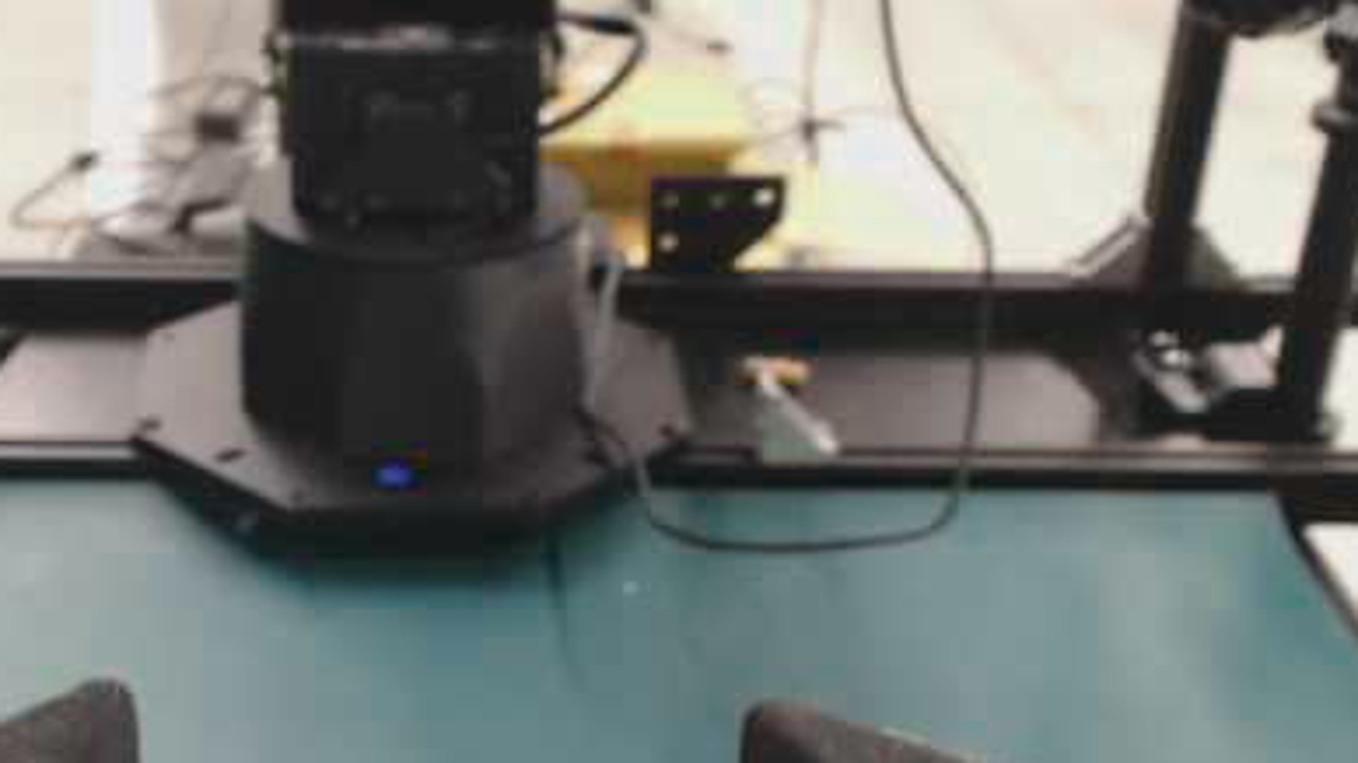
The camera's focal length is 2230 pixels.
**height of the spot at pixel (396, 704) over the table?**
0.000 m.

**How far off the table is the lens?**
0.384 m.

